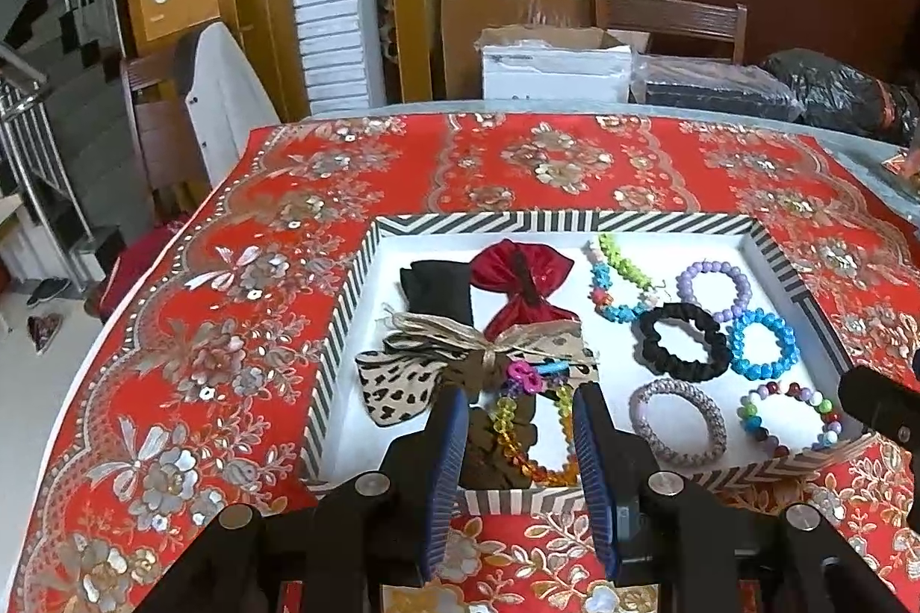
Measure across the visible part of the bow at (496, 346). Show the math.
Real span ≈ 13.4 cm
Endpoints: (359, 376), (581, 328)
Span in pixels = √((581 - 359)² + (376 - 328)²) = 227 px
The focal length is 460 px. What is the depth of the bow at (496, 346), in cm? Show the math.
Depth = focal length · real span / span in pixels = 460 · 13.4 / 227 = 27.2 cm
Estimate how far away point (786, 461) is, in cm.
19.9
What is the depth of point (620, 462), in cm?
8.4
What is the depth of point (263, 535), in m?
0.06
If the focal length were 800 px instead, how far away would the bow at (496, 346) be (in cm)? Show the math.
Depth = focal length · real span / span in pixels = 800 · 13.4 / 227 = 47.2 cm
